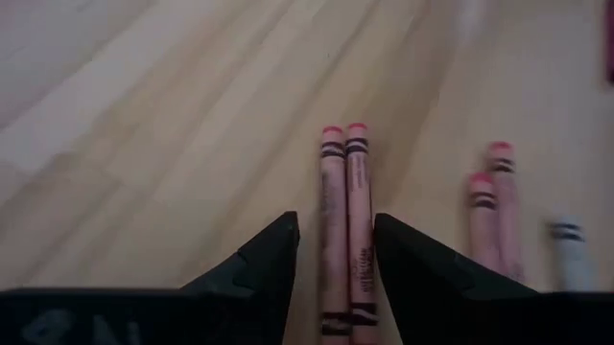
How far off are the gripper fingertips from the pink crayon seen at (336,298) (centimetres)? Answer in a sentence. The separation between the fingertips and the pink crayon seen at (336,298) measures 2.3 centimetres.
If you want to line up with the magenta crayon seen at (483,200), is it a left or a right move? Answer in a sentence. Measured against the claw, the magenta crayon seen at (483,200) lies right.
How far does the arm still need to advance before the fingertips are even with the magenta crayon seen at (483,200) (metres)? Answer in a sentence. Ignoring sideways offset, the magenta crayon seen at (483,200) is ahead of the fingertips along the approach axis by 0.013 metres.
